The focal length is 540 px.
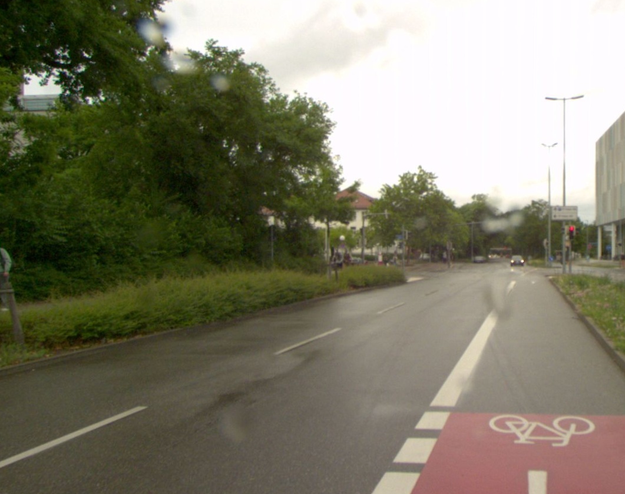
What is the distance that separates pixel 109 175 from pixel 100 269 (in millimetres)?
10960

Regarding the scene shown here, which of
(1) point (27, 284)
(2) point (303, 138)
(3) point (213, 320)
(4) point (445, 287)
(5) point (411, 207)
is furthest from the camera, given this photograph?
(5) point (411, 207)

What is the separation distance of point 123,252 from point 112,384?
522 inches

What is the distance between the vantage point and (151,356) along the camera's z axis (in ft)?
37.7

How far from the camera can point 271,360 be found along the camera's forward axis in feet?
29.9

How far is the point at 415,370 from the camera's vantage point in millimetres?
7525

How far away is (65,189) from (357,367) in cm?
1533

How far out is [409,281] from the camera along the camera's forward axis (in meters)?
30.8

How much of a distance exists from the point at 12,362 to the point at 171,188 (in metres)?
20.0

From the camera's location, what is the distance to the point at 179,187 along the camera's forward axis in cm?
2809

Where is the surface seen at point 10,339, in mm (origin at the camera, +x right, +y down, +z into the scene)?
(-4349, 1419, 9398)

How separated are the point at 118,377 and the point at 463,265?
211 ft

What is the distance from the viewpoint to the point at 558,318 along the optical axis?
11729mm

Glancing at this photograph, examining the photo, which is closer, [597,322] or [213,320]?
[597,322]

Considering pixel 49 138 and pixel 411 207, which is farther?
pixel 411 207

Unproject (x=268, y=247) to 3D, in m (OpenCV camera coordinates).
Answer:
(-2.03, 0.06, 31.45)

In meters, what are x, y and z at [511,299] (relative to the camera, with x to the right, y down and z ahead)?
(6.82, 1.79, 17.11)

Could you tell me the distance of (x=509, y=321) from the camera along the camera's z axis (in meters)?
11.8

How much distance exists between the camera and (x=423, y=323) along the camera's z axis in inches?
495

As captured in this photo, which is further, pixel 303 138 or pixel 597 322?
pixel 303 138

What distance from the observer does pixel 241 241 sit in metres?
30.3

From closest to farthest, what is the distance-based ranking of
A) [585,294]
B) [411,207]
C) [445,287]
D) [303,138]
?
[585,294] < [445,287] < [303,138] < [411,207]

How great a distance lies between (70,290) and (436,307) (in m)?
11.0
